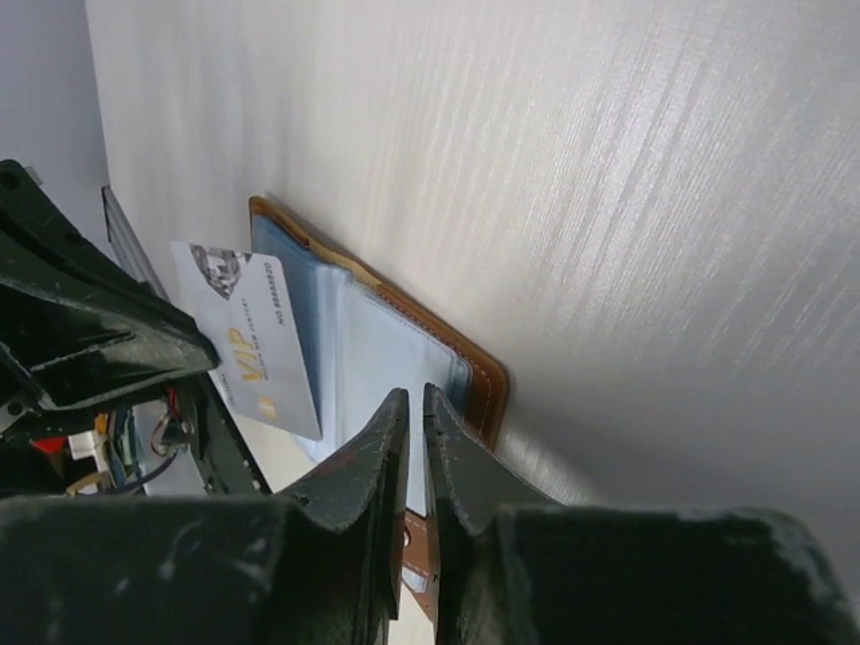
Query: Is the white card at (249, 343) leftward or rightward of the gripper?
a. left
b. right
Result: a
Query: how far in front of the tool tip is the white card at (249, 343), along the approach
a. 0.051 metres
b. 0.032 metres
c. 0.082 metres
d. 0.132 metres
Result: a
